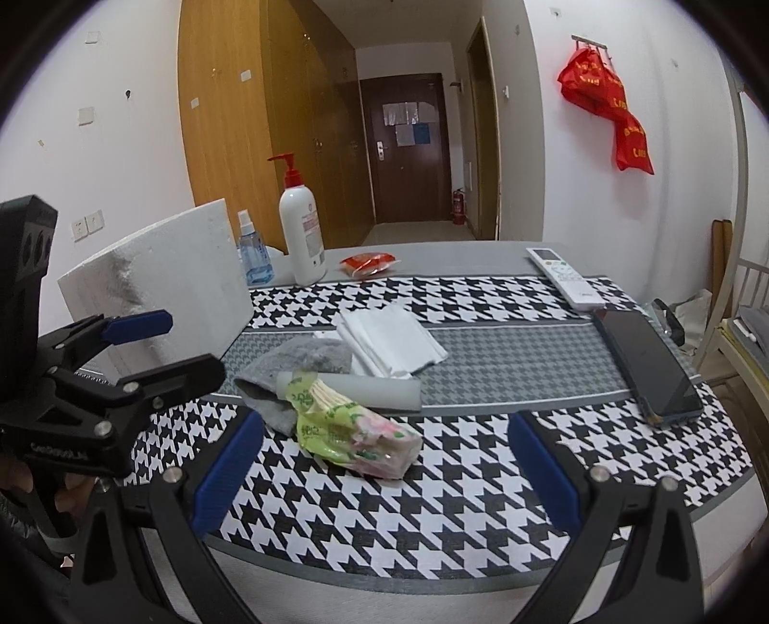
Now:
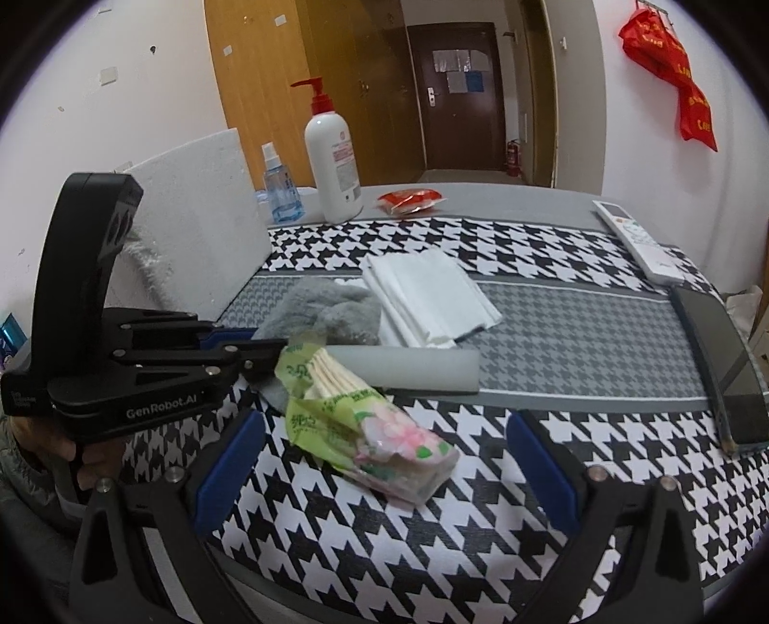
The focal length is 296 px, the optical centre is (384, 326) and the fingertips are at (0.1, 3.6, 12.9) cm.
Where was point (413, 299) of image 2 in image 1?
[378, 345]
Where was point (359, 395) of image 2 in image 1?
[350, 405]
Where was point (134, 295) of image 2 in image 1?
[138, 358]
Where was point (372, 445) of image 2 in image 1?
[364, 433]
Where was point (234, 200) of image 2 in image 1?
[221, 267]
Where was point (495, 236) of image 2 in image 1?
[441, 290]
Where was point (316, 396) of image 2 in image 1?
[317, 410]
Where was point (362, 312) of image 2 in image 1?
[339, 353]
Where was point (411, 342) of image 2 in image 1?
[377, 374]
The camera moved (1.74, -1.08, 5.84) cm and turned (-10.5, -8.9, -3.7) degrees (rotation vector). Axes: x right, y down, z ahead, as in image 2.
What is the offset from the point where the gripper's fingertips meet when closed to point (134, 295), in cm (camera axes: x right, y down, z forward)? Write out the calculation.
Match in image 1: (138, 358)
Lens distortion: too large to triangulate
Depth ≈ 16.2 cm
Right of the camera ≈ -19.0 cm
Down from the camera ≈ -2.3 cm
Offset = (right, down, depth) - fingertips = (-19.0, -2.3, 16.2) - (0.1, 3.6, 12.9) = (-19.1, -5.9, 3.3) cm
Is that point where the fingertips would close? no
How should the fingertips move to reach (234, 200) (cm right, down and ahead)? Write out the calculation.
Match in image 1: (221, 267)
Lens distortion: too large to triangulate
Depth ≈ 24.5 cm
Right of the camera ≈ -14.9 cm
Down from the camera ≈ -12.5 cm
Offset = (right, down, depth) - fingertips = (-14.9, -12.5, 24.5) - (0.1, 3.6, 12.9) = (-15.0, -16.1, 11.6) cm
Is that point where the fingertips would close? no
